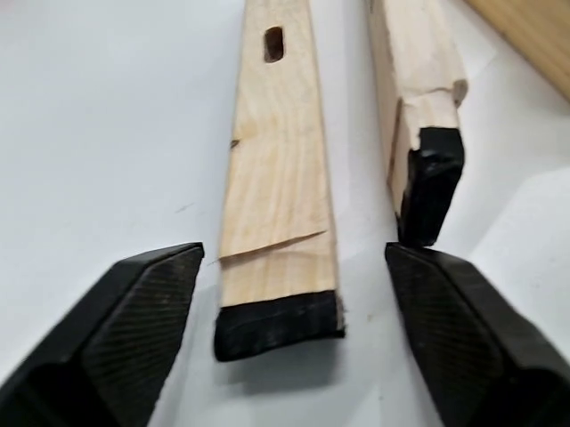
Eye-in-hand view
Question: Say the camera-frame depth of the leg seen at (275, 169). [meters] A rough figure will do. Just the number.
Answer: 0.10

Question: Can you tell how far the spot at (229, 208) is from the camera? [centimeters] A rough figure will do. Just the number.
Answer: 10

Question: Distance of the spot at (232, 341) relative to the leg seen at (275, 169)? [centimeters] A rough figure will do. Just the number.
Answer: 6

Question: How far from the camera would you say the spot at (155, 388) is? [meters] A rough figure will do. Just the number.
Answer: 0.07

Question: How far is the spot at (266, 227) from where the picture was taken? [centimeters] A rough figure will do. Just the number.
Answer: 9

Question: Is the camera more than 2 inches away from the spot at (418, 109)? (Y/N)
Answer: Y

